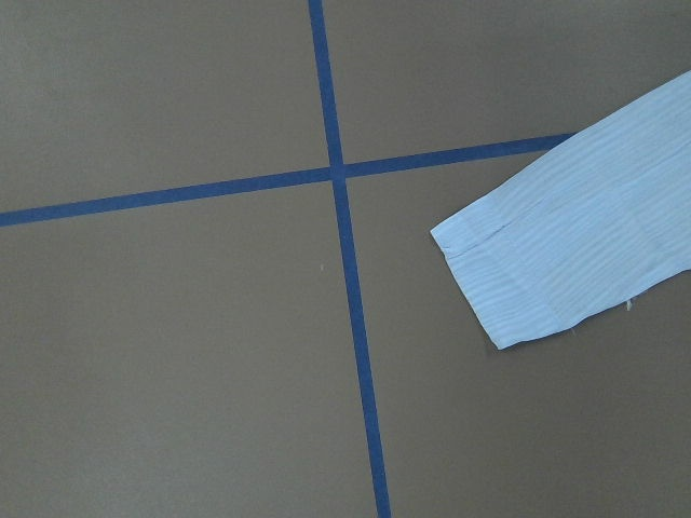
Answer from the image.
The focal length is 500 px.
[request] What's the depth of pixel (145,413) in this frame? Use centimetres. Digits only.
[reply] 36.7
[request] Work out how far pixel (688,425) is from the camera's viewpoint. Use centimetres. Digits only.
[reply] 36.3
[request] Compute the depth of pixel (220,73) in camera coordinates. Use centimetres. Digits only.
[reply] 36.4
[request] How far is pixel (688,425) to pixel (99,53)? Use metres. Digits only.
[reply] 0.507
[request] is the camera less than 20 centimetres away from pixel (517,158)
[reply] nope
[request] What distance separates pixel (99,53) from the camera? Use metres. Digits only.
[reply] 0.364
